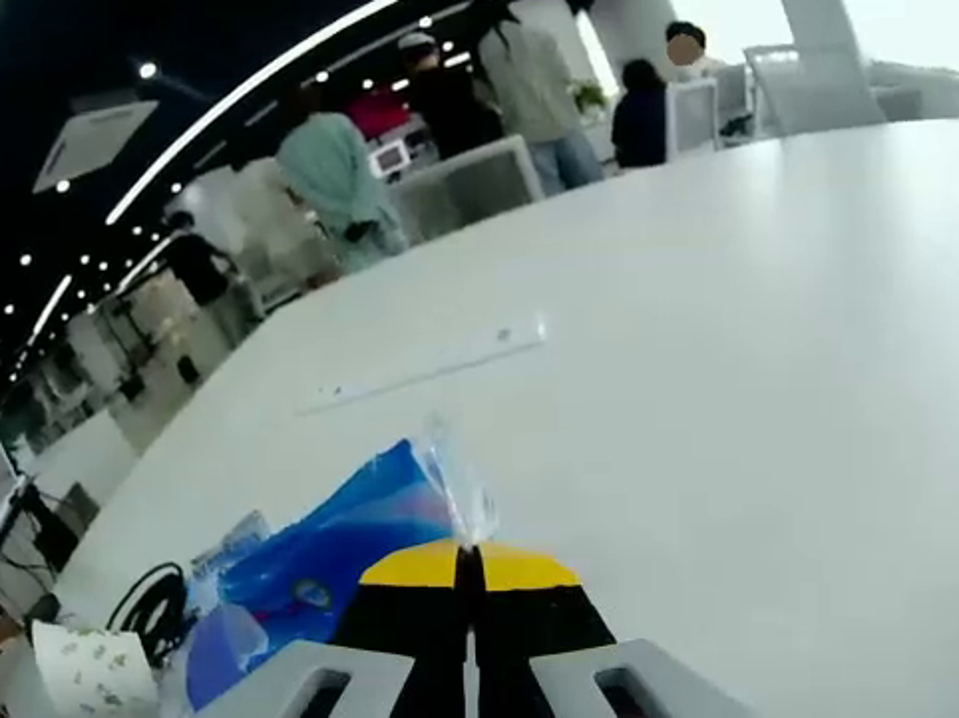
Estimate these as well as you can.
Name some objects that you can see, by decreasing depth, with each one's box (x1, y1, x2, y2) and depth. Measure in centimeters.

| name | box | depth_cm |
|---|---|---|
| computer monitor | [372, 139, 412, 177] | 283.1 |
| green potted plant | [571, 80, 609, 119] | 281.5 |
| white chair | [667, 78, 720, 161] | 137.9 |
| white chair | [390, 135, 543, 243] | 116.0 |
| black coiled cable | [107, 561, 191, 668] | 24.5 |

